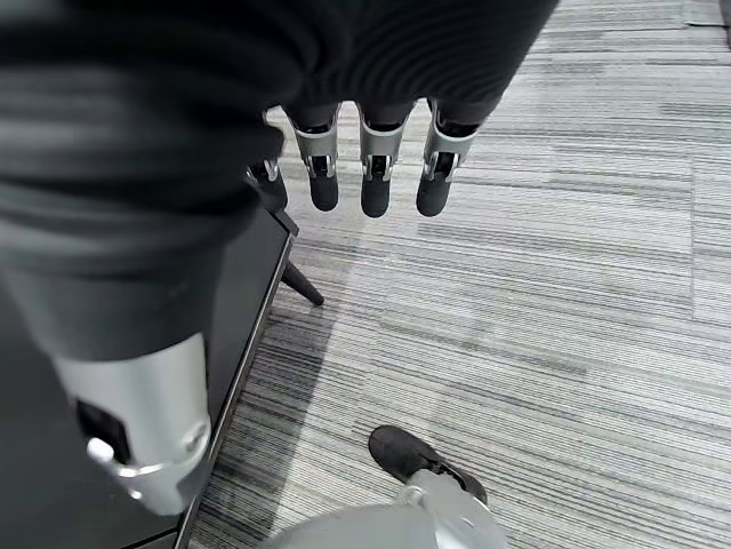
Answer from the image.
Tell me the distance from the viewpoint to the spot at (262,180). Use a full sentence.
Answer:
The image puts the spot at (262,180) at a depth of 13.7 cm.
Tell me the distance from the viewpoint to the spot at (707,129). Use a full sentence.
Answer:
The image puts the spot at (707,129) at a depth of 61.0 cm.
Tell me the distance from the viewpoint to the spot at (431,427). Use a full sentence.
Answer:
The image puts the spot at (431,427) at a depth of 56.8 cm.
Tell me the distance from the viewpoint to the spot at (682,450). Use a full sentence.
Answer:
The image puts the spot at (682,450) at a depth of 47.5 cm.
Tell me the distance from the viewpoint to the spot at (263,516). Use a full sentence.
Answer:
The image puts the spot at (263,516) at a depth of 59.3 cm.
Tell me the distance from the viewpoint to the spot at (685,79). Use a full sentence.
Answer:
The image puts the spot at (685,79) at a depth of 65.2 cm.
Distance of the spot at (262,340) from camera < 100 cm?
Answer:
yes
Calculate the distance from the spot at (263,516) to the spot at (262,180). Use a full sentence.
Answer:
Taking depth into account, the spot at (263,516) and the spot at (262,180) are 62.2 cm apart.
